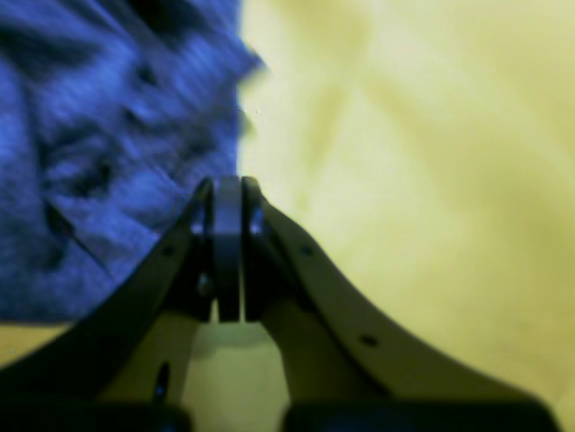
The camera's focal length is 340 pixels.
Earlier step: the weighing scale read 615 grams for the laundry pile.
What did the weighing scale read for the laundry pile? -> It read 615 grams.
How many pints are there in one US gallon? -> Eight pints
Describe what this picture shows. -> A dark gripper is seen close up in front of a crumpled blue cloth lying on a pale yellow surface, and the view is rather blurry.
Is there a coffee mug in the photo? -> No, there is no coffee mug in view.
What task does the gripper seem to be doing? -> It seems to be handling a piece of cloth, perhaps to fold or move it.
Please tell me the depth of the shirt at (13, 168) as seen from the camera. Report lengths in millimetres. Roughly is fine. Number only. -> 133
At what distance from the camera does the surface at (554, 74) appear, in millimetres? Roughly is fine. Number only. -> 154
